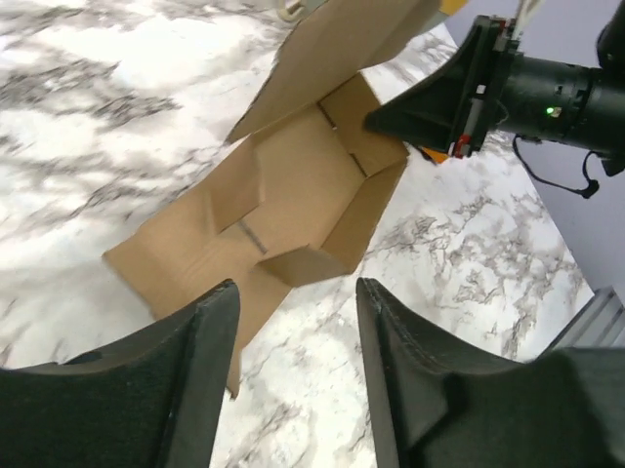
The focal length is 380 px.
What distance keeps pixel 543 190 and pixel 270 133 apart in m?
0.564

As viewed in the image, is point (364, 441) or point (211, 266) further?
point (364, 441)

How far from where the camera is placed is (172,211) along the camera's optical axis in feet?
0.686

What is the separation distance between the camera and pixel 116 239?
0.863 feet

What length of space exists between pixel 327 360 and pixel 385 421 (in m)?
0.222

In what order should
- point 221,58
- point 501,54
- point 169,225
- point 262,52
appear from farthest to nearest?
point 262,52, point 221,58, point 501,54, point 169,225

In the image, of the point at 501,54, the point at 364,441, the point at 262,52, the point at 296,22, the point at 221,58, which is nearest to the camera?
the point at 501,54

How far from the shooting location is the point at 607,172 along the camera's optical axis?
0.997ft

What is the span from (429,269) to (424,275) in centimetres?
1.3

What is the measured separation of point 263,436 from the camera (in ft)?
0.877

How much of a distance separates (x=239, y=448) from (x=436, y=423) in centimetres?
23.8

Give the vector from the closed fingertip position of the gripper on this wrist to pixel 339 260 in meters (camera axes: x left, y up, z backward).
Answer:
(-0.022, 0.005, -0.094)

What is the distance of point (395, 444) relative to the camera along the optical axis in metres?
0.087

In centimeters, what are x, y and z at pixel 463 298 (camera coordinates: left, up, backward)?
(-16.9, -6.8, -43.7)

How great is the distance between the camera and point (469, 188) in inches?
20.85

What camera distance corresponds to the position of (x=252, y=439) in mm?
263

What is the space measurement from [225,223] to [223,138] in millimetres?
153

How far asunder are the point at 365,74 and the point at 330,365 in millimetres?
367

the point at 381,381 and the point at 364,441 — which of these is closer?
the point at 381,381

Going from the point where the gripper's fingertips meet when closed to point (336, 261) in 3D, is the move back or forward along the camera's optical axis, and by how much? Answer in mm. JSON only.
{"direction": "forward", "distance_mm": 71}

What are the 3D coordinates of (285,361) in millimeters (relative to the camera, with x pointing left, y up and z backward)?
(24, -95, -297)

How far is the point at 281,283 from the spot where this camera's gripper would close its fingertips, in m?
0.101

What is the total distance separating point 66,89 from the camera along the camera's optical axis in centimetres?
28.2

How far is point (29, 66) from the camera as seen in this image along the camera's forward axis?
0.897 feet

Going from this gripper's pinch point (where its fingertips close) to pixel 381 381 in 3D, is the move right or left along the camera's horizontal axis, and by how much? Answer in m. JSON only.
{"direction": "right", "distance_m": 0.025}

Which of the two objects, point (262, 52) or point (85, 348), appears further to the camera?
point (262, 52)

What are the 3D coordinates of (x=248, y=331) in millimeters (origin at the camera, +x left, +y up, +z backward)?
(39, -54, -223)
